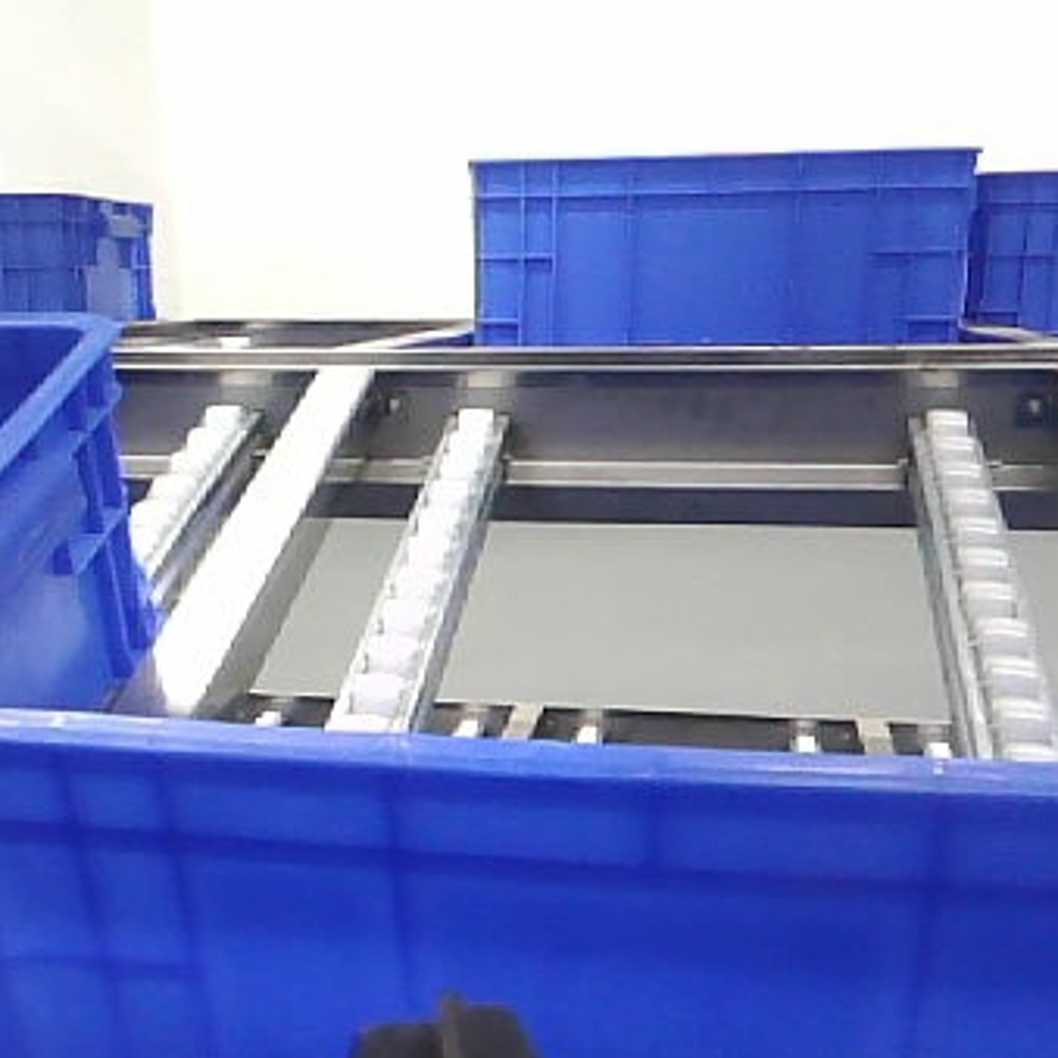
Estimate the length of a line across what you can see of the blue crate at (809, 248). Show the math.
Physical span ≈ 42.5 cm
Edges: (479, 250), (966, 246)
Span in the image = √((966 − 479)² + (250 − 246)²) = 487 px
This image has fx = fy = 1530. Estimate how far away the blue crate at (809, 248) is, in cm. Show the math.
Distance from the camera = focal length × physical span ÷ span in the image = 1530 × 42.5 ÷ 487 = 133.5 cm
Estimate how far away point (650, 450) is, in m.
1.063
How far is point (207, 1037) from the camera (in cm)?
47.4
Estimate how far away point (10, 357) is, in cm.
72.1
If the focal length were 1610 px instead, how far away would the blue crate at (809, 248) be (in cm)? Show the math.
Distance from the camera = focal length × physical span ÷ span in the image = 1610 × 42.5 ÷ 487 = 140.5 cm
